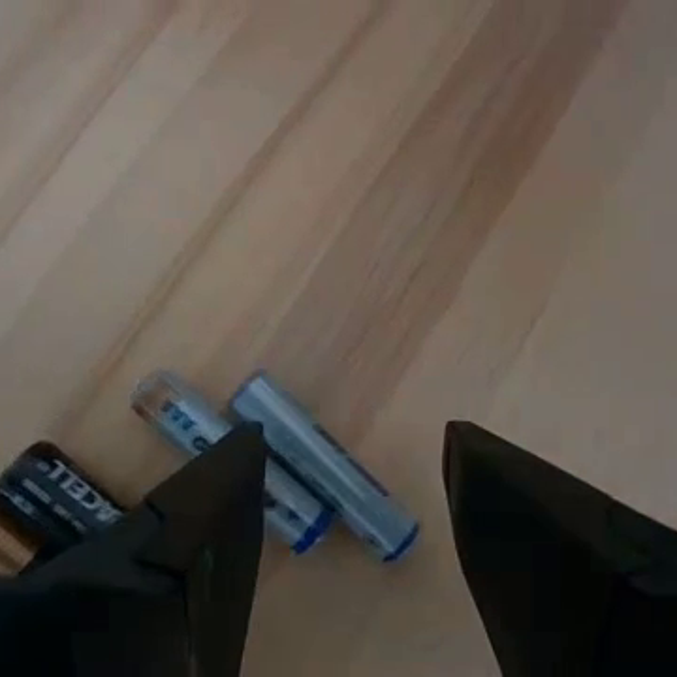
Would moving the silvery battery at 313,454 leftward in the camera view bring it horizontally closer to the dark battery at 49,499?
yes
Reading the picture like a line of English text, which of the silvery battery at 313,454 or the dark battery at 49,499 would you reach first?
the dark battery
